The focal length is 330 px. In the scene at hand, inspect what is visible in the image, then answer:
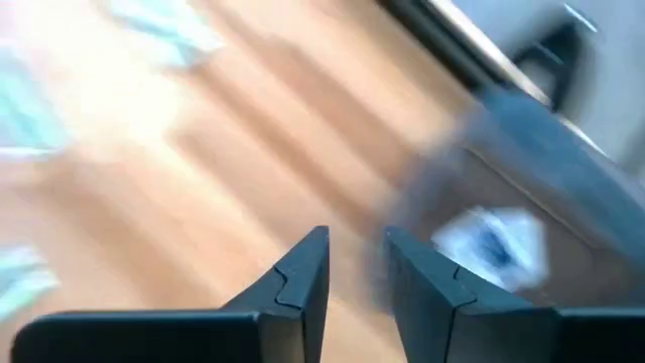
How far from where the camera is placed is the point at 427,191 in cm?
24.5

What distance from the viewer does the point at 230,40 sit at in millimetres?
240

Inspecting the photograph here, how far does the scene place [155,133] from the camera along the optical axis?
233mm

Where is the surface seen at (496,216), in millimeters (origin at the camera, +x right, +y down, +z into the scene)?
(127, 26, 247)

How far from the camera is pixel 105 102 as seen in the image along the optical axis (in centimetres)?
23.1

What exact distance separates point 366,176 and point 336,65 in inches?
3.40

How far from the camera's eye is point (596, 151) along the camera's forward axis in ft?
0.82

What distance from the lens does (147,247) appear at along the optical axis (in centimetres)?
22.9

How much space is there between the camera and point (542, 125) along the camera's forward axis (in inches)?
9.82

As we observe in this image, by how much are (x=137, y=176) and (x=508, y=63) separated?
279 mm

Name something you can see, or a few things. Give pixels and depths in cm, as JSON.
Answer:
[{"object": "sachet", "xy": [492, 240], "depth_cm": 24.3}]

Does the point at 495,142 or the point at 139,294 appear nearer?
the point at 139,294

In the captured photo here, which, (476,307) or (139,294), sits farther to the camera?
(139,294)

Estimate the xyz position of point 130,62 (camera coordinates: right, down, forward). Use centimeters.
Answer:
(-14.2, -8.6, 23.4)

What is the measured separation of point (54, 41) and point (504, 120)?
333mm

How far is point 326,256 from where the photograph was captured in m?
0.09

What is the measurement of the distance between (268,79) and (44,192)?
0.17m
